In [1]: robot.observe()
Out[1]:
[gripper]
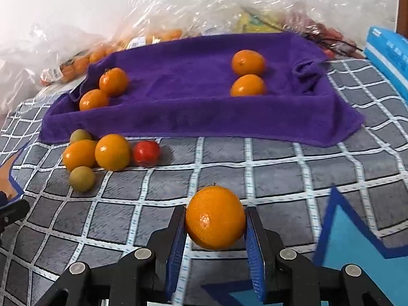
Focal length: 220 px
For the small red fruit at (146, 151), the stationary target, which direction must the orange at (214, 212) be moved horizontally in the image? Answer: left
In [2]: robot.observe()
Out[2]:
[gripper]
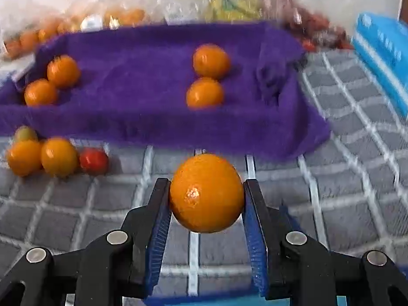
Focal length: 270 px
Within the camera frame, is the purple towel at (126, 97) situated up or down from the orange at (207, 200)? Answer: up
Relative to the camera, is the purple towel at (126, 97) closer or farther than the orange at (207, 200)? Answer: farther
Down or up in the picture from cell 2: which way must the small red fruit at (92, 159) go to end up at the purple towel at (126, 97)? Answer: up
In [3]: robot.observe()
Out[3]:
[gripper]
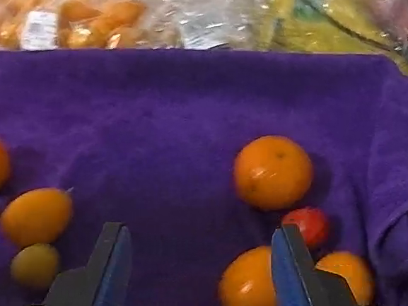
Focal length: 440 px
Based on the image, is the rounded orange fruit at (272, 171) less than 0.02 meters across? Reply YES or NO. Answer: NO
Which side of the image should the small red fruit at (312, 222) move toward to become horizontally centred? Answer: left
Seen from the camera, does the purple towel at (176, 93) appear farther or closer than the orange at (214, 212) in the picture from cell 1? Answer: farther
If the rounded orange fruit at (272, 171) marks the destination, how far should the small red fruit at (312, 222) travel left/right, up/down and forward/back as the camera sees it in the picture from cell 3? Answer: left 0.018 meters / up 0.024 meters / forward 0.017 meters
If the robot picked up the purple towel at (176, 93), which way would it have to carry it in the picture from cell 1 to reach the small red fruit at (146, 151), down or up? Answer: down
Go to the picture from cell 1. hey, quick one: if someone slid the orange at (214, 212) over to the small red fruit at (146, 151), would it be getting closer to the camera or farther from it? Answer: farther
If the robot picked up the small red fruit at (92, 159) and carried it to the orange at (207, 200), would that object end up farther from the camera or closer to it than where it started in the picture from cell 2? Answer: closer
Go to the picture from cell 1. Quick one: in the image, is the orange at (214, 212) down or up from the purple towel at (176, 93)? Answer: down
